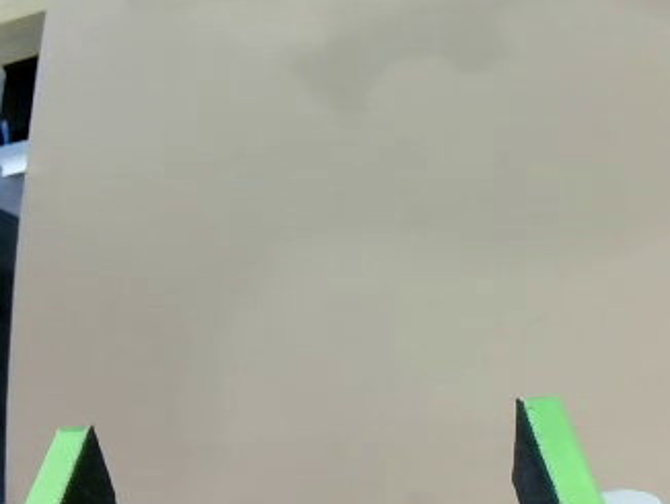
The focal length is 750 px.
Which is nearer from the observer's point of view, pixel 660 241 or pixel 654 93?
pixel 660 241

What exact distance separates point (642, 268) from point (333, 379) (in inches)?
8.81

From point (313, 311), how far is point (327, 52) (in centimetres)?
21.1

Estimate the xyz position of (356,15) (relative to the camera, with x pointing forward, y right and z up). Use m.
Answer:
(0.589, 0.019, 0.192)

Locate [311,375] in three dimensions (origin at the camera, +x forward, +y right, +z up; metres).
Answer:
(0.492, -0.015, -0.082)

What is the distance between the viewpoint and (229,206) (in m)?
0.54

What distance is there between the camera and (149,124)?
578 mm

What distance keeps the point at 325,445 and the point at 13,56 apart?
4.865 feet

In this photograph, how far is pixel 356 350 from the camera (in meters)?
0.49

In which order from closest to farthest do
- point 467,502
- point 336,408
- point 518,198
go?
1. point 467,502
2. point 336,408
3. point 518,198

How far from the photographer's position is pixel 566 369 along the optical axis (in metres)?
0.47

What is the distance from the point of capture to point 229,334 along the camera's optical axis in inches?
20.05

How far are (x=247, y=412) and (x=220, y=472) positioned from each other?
0.04 m

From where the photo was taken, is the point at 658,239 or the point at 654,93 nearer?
the point at 658,239

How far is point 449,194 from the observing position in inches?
20.65

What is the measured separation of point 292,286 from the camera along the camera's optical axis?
1.692 feet

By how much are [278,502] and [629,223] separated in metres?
0.30

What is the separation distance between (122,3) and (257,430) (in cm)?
39.7

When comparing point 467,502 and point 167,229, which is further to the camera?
point 167,229

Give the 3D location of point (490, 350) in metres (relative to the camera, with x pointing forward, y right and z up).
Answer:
(0.482, 0.102, -0.065)

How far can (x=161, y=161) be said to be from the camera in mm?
564

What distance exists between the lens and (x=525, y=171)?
0.52 meters

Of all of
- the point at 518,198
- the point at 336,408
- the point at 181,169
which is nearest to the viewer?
the point at 336,408
